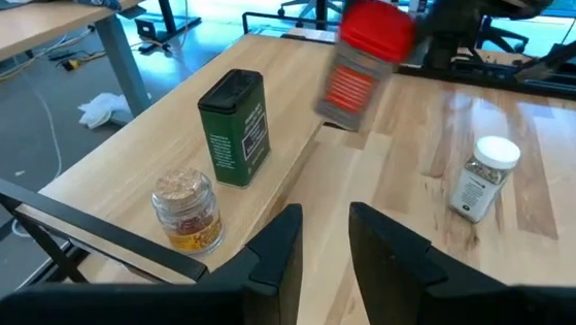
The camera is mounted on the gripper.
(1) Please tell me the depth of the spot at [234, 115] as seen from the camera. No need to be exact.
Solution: Approximately 24 cm.
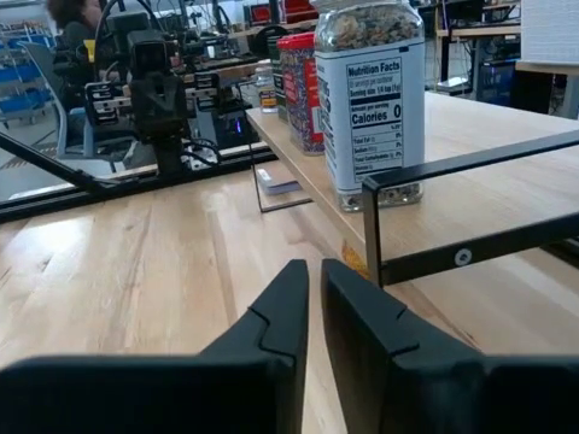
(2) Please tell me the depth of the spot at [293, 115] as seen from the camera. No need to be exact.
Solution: Approximately 30 cm.
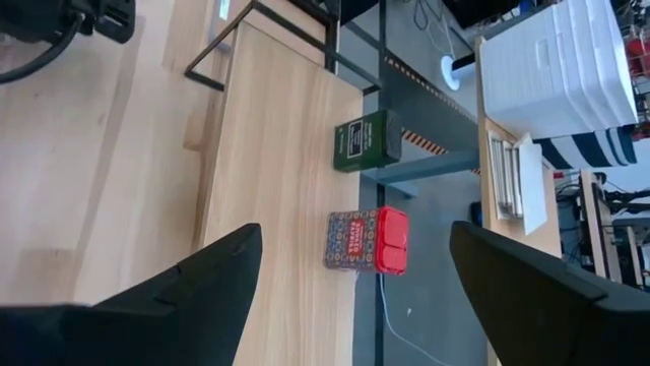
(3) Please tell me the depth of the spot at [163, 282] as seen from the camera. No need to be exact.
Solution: Approximately 7 cm.
